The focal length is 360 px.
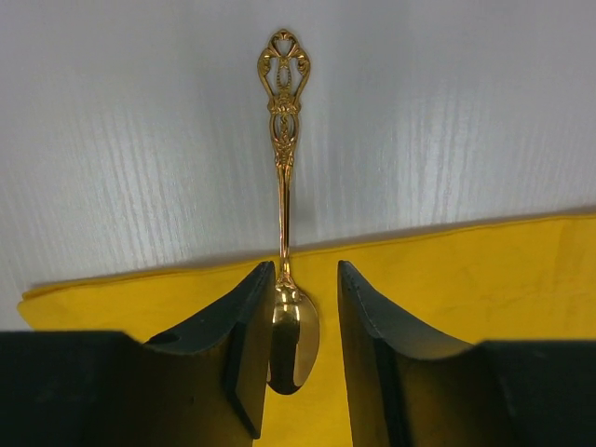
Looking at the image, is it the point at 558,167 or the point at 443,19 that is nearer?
the point at 443,19

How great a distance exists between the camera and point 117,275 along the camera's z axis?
0.178 metres

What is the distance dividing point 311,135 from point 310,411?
15.9 centimetres

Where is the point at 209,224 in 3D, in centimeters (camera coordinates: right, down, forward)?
(-4.3, 0.0, 16.8)

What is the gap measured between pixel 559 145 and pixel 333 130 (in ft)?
0.326

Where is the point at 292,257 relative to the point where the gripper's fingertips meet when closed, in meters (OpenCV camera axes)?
(-0.006, -0.003, 0.026)

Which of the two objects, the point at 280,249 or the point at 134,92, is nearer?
the point at 134,92

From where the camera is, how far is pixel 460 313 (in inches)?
7.43

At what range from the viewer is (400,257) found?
0.577ft

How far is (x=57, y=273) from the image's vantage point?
177 millimetres

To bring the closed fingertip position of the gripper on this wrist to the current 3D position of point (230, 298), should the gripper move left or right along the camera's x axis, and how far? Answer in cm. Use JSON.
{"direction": "left", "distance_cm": 2.1}

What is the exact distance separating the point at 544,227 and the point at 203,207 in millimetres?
161

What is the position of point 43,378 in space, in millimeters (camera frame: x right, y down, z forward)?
(-23, 14, 32)

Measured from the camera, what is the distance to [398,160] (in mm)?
159

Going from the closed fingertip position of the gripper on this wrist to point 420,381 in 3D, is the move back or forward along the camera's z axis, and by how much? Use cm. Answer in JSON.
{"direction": "back", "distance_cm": 10.4}

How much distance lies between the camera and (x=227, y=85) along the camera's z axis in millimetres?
146

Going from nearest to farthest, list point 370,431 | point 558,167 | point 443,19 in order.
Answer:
point 370,431 < point 443,19 < point 558,167

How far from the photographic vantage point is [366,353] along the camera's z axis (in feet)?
0.214

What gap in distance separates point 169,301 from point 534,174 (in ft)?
0.599

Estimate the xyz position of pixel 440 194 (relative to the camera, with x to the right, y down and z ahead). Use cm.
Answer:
(6.2, -1.4, 16.5)

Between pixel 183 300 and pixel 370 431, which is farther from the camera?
pixel 183 300

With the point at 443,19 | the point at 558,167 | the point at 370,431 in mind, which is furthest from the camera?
the point at 558,167

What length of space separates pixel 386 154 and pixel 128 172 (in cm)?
11.3

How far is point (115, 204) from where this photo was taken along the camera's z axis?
0.538 feet

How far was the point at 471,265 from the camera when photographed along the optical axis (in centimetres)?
17.8

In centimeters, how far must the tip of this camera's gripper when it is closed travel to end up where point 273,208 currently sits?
3.4

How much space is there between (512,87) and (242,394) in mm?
154
